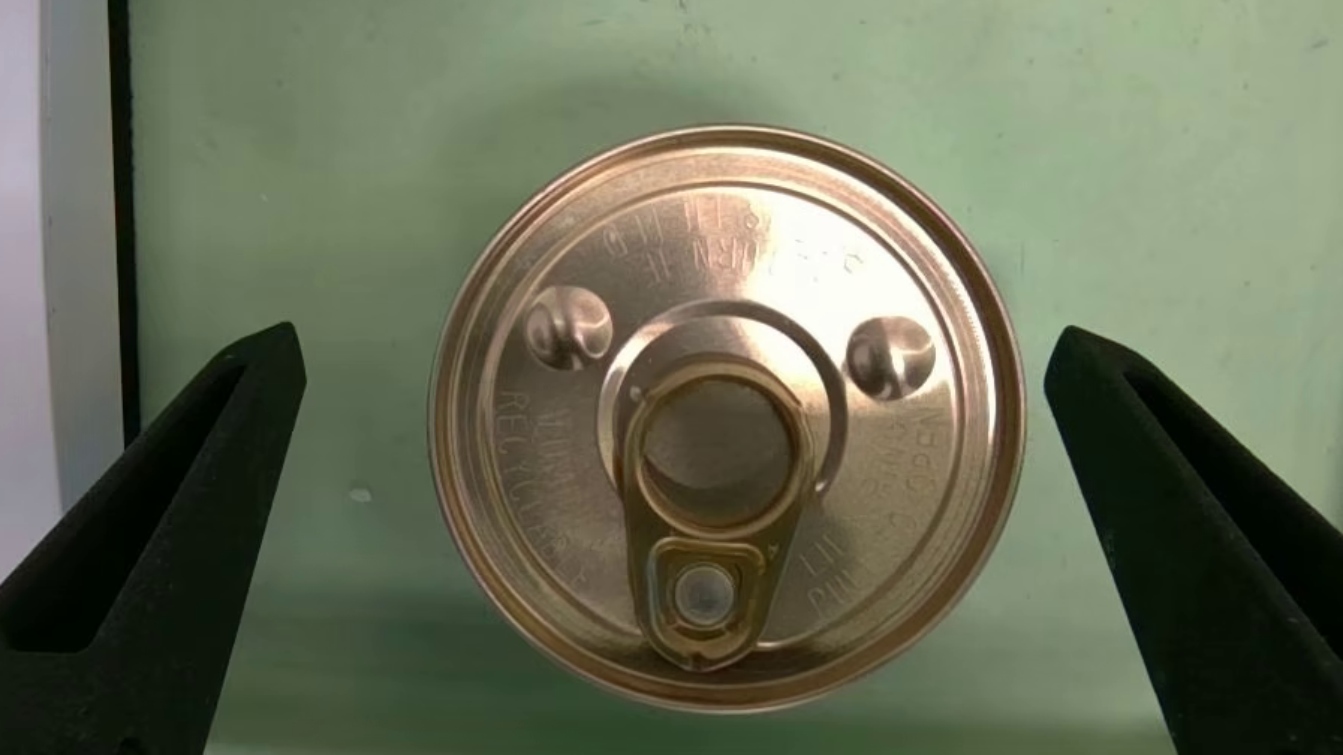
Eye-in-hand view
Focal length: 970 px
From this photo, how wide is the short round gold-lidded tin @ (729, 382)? The short round gold-lidded tin @ (729, 382): about 67 mm.
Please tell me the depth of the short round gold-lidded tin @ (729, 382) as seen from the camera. Somewhere near 108 mm.
